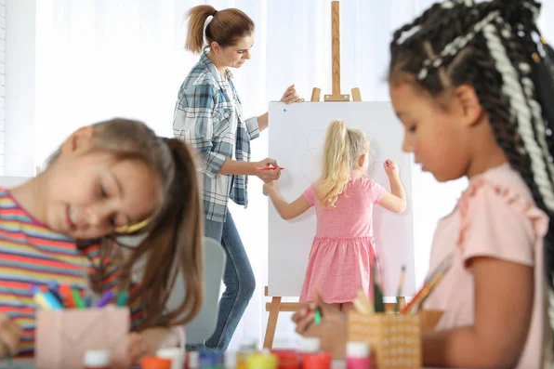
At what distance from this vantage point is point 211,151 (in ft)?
9.56

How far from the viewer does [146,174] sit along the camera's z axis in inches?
42.2

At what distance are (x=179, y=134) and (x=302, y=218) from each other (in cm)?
70

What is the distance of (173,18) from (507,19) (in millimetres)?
3698

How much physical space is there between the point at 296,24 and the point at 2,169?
2111 mm

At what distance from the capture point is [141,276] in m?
1.19

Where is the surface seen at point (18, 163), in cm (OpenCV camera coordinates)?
(-167, -14, 437)

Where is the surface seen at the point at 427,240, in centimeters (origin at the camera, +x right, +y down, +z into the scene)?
(90, 33, 405)

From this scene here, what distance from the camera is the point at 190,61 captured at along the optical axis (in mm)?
4336

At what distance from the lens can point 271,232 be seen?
126 inches

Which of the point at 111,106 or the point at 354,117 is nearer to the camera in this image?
the point at 354,117

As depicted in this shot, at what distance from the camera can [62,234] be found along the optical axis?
1.15m

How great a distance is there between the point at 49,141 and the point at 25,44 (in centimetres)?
64

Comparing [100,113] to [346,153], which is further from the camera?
[100,113]

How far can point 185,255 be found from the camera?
1179 millimetres

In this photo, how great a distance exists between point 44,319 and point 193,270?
44 centimetres

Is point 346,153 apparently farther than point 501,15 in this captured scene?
Yes

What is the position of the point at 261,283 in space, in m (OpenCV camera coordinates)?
(-0.09, 0.60, 4.14)

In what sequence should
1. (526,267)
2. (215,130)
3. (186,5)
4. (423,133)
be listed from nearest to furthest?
1. (526,267)
2. (423,133)
3. (215,130)
4. (186,5)

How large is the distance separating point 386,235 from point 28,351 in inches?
92.7

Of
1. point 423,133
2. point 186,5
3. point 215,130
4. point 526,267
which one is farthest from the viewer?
point 186,5

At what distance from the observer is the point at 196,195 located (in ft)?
3.94

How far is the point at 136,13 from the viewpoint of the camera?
14.5 feet
